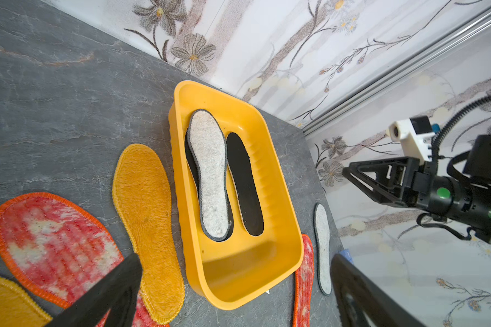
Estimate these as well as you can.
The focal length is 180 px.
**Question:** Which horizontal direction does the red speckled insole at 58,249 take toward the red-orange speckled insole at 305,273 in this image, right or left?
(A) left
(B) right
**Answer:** (B)

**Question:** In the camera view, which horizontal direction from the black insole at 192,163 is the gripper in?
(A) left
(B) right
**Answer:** (B)

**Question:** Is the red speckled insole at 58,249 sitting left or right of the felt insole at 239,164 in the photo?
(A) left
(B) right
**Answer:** (A)

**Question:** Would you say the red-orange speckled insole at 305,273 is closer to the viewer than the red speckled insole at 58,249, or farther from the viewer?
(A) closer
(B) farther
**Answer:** (B)

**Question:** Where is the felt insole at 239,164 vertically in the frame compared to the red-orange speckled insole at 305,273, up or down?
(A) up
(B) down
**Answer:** (A)

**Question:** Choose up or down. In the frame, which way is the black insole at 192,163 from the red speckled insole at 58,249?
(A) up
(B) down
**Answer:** (A)

